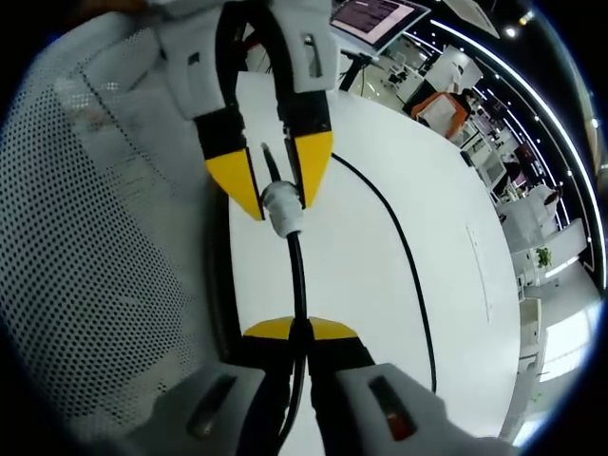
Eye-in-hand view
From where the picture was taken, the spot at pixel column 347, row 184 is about 292 millimeters away.
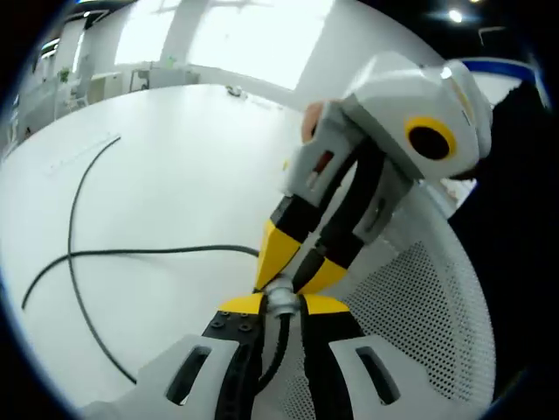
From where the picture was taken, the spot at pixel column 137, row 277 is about 178 millimeters away.
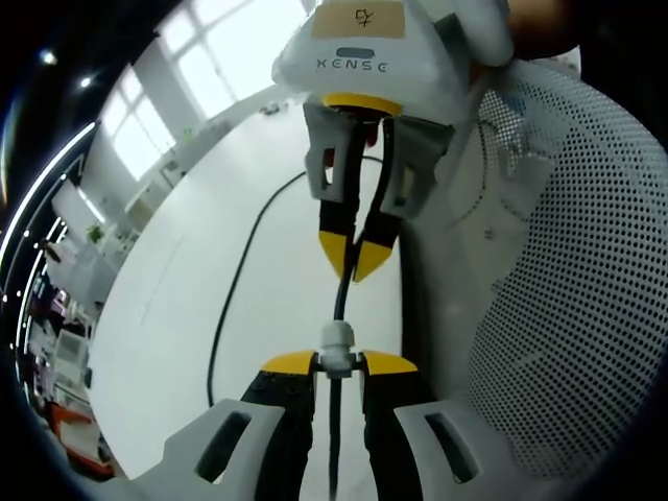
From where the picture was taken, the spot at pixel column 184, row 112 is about 1691 millimeters away.
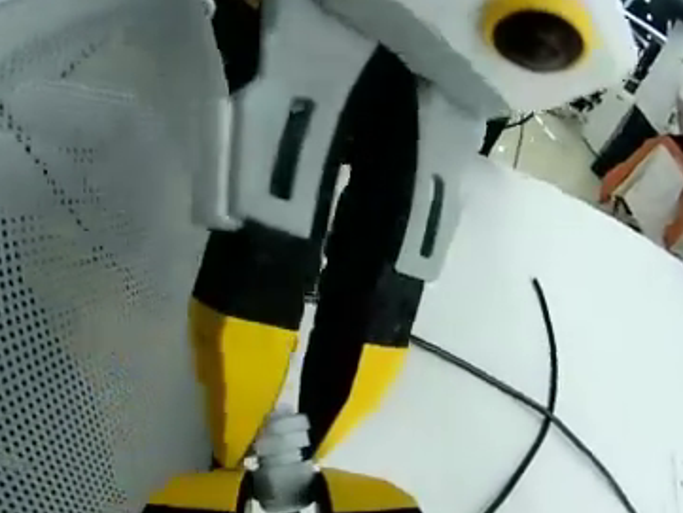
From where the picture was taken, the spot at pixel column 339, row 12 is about 86 millimeters away.
